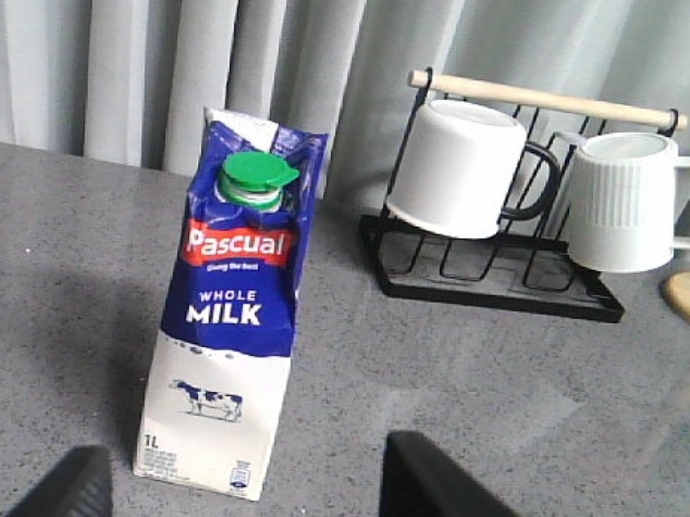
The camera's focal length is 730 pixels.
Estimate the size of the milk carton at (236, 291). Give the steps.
Real size ≈ 20.6 cm
Endpoints: (195, 486), (272, 123)
Size in pixels = √((272 − 195)² + (486 − 123)²) = 371 px
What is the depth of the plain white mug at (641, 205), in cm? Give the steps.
Real size ≈ 11.7 cm
Endpoints: (637, 272), (647, 132)
Size in pixels = √((647 − 637)² + (272 − 132)²) = 140 px
Depth = focal length × real size ÷ size in pixels = 730 × 11.7 ÷ 140 = 61.0 cm
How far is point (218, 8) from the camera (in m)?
0.70
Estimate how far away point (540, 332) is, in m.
0.65
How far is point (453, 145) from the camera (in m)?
0.57
